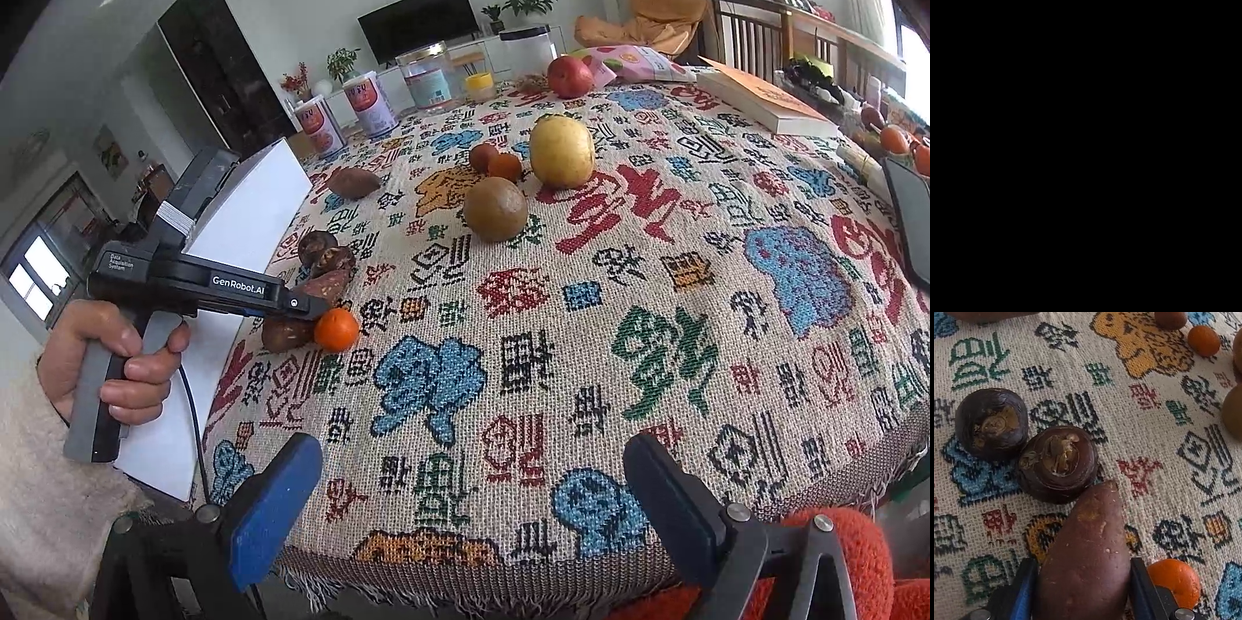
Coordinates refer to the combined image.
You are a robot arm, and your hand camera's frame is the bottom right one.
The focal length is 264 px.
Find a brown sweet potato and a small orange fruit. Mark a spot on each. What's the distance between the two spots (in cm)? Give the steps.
Brown sweet potato: pixel (1083, 581), depth ≈ 9.8 cm
Small orange fruit: pixel (1203, 340), depth ≈ 18.4 cm
Difference in the image plane ≈ 20.2 cm
Depth difference = 18.4 − 9.8 = 8.6 cm
Total distance = √(difference in the image plane² + depth difference²) = √(20.2² + 8.6²) = 22.0 cm
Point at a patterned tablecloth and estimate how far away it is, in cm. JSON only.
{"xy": [1211, 471], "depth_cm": 16.6}
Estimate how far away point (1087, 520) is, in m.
0.11
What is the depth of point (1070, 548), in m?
0.10
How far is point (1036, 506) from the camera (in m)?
0.14
